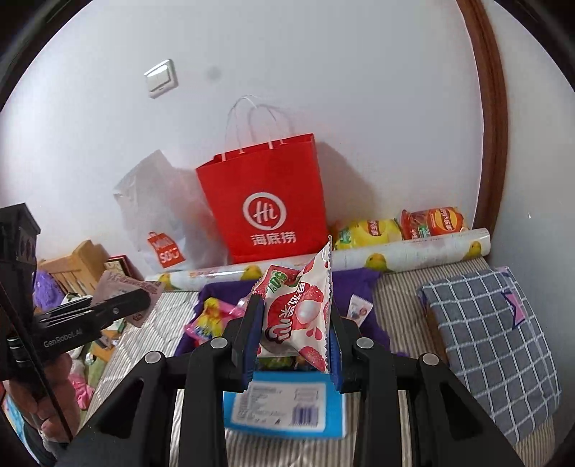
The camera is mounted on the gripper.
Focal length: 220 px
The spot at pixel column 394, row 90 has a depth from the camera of 347 millimeters.
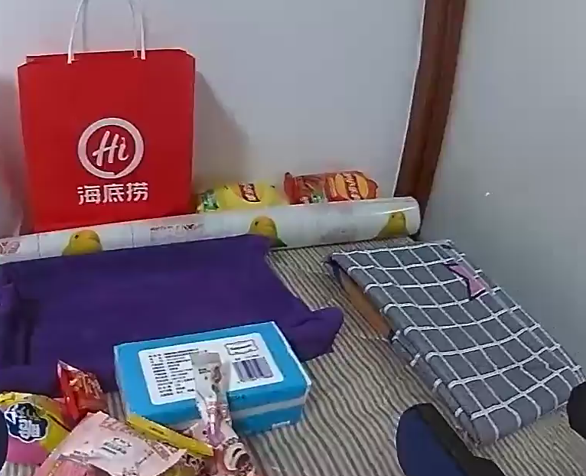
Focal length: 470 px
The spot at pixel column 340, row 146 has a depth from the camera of 868 millimeters.
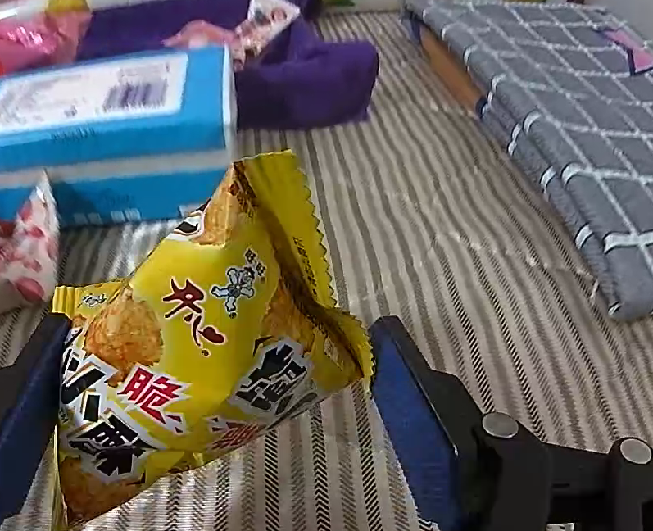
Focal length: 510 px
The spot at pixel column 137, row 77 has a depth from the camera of 229 millimeters.
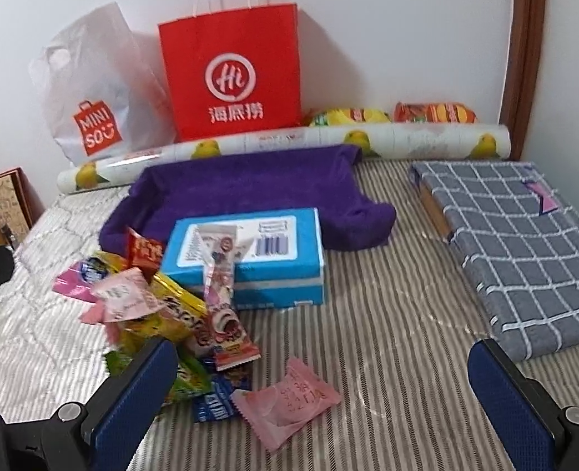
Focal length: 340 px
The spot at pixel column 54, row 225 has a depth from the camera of 512 millimeters.
